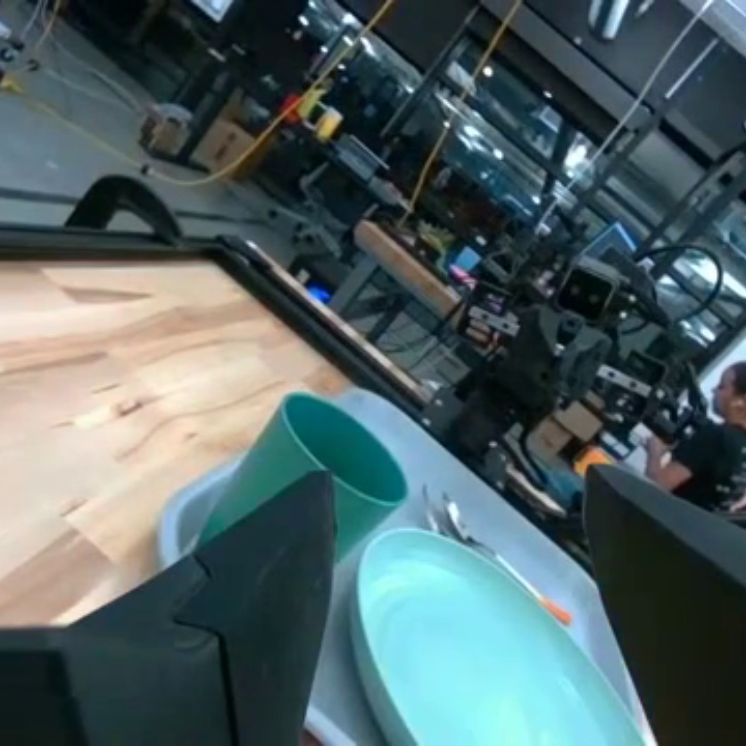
Distance of the cup located at (291, 454) from the lens (centimetres)? Roughly is fine.
Answer:
30 cm.
What move in the plane normal to the approach direction makes the tool tip face the plate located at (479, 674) head-on (centimetres)? Roughly is fine.
Answer:
4 cm to the right, 28 cm down.
The cup located at (291, 454) sideways from the fingers: how far (centimetres)? Roughly is fine.
Answer:
6 cm to the left.
How far must I push the gripper forward so the fingertips line up with the plate (centimetres)? Roughly is fine.
Answer:
25 cm.
